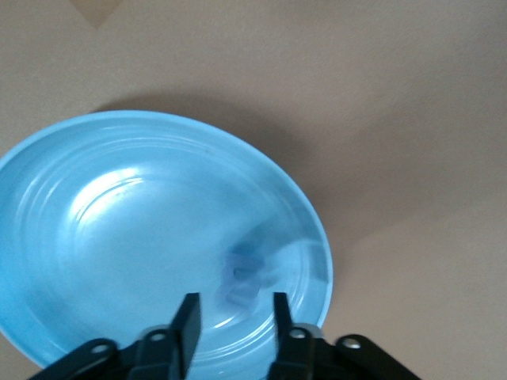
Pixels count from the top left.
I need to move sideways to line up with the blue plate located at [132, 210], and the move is 2.3 inches to the left.
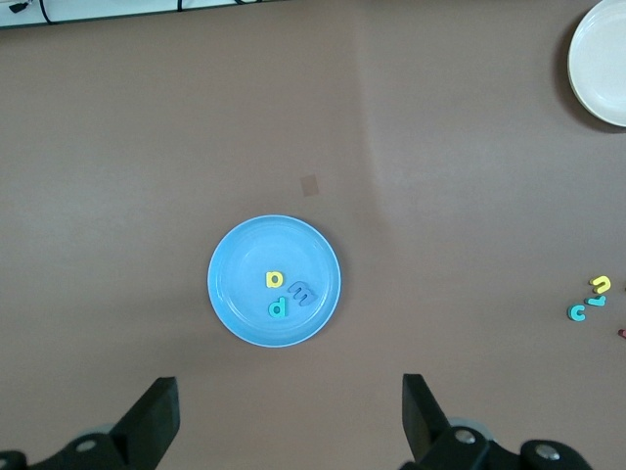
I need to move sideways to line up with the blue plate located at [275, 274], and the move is 2.1 inches to the left.
